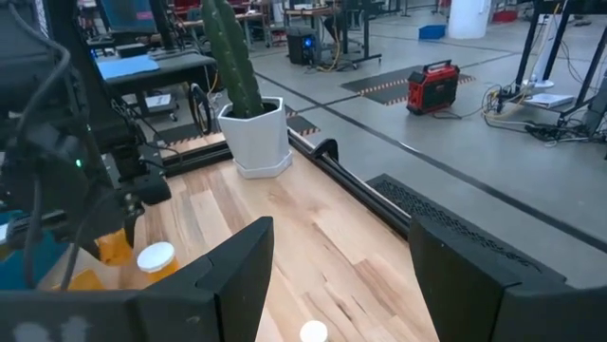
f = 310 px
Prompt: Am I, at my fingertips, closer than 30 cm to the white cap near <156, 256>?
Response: no

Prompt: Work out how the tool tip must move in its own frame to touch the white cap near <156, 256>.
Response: 20.5 cm to the left; 18.5 cm down; 23.4 cm forward

